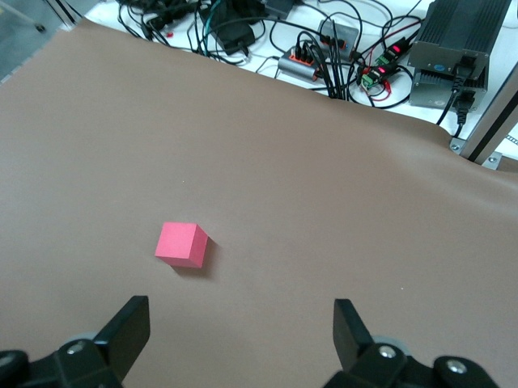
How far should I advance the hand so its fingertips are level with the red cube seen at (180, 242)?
Around 33.0 centimetres to go.
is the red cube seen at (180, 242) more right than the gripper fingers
No.
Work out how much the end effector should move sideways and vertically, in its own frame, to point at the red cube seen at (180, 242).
Move the gripper 11.8 centimetres left and 3.9 centimetres down.
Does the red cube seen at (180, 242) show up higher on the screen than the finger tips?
Yes.
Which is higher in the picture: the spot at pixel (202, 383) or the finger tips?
In the picture, the finger tips appear higher than the spot at pixel (202, 383).
